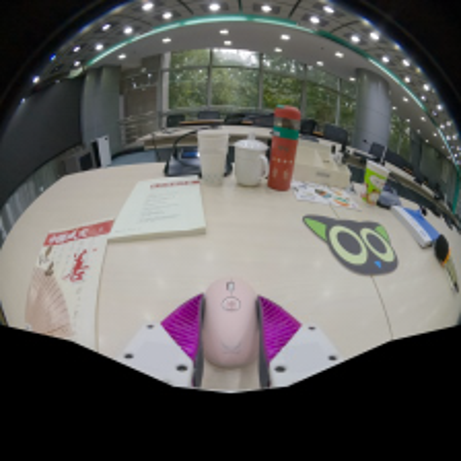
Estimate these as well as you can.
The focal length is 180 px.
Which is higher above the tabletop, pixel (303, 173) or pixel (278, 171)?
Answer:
pixel (278, 171)
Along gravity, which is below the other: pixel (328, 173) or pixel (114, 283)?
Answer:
pixel (114, 283)
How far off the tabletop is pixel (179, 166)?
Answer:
2.9cm
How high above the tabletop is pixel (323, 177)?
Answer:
2.7cm
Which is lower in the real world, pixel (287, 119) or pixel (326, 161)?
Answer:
pixel (326, 161)
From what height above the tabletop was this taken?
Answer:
18.9cm
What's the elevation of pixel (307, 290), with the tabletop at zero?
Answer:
0.0cm
